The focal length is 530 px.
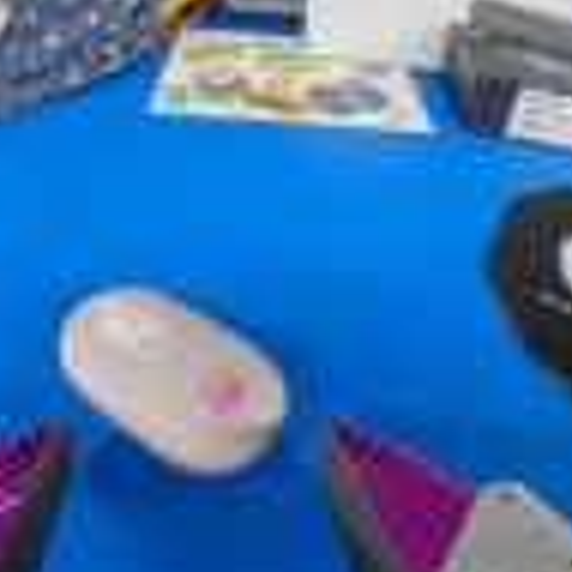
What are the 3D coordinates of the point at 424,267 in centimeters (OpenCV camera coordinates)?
(7.8, -0.9, 28.9)

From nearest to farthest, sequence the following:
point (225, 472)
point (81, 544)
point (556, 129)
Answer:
point (81, 544)
point (225, 472)
point (556, 129)

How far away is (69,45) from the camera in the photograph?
1.103 ft

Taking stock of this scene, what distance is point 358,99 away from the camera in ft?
1.30

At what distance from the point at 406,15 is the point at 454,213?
0.661ft

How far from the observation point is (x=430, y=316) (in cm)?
26.8

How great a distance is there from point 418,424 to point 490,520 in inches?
5.30

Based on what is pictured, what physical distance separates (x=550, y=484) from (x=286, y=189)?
0.23 meters

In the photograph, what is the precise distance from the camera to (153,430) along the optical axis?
0.19 m

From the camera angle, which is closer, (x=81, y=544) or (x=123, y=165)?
(x=81, y=544)

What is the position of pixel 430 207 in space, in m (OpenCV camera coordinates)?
(0.093, -0.047, 0.323)

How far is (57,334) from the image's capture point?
23.4 cm

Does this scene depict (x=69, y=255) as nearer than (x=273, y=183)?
Yes

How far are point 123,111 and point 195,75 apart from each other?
76 millimetres

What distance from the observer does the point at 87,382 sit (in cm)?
20.2

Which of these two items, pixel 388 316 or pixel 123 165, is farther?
pixel 123 165

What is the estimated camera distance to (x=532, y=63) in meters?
0.37

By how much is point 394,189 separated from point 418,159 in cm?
4.3

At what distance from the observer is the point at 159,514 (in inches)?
7.43

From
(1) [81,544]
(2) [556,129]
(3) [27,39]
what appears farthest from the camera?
(2) [556,129]

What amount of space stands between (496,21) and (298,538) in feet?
1.40

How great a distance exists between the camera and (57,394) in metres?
0.21

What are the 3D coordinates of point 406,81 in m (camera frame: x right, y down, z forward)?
(0.110, -0.172, 0.425)
